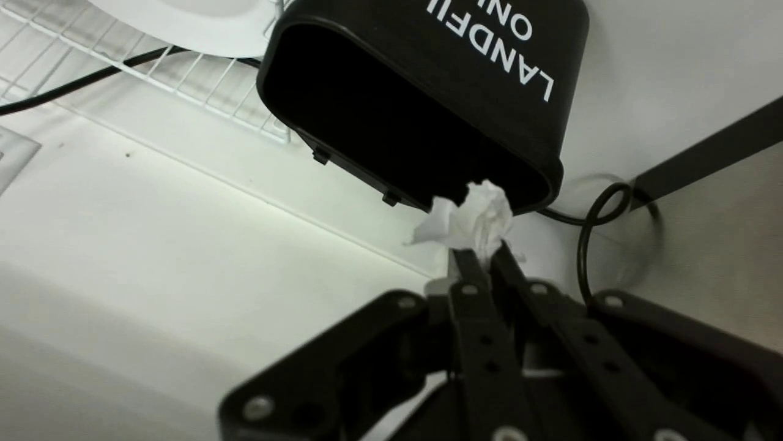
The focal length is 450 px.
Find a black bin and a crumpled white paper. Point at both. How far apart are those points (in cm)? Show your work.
Black bin: pixel (539, 37), depth ≈ 28.2 cm
Crumpled white paper: pixel (480, 214), depth ≈ 16.2 cm
Offset in the image plane ≈ 12.8 cm
Depth offset = 28.2 - 16.2 = 12.0 cm
Total distance = √(offset in the image plane² + depth offset²) = √(12.8² + 12.0²) = 17.5 cm
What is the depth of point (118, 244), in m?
0.487
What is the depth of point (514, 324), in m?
0.132
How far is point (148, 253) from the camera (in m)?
0.492
